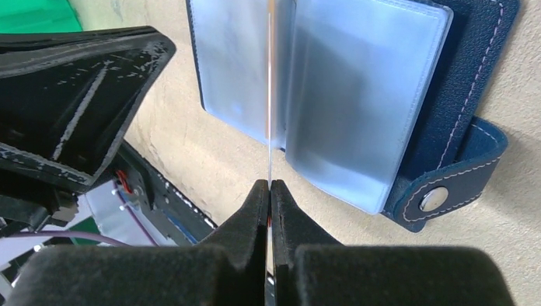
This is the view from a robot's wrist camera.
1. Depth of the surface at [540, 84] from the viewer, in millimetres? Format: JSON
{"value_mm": 100}
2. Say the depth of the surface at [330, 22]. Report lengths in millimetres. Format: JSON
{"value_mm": 128}
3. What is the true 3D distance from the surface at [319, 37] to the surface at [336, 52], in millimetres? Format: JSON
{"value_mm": 10}
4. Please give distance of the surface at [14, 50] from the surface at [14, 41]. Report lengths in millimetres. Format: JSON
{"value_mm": 7}
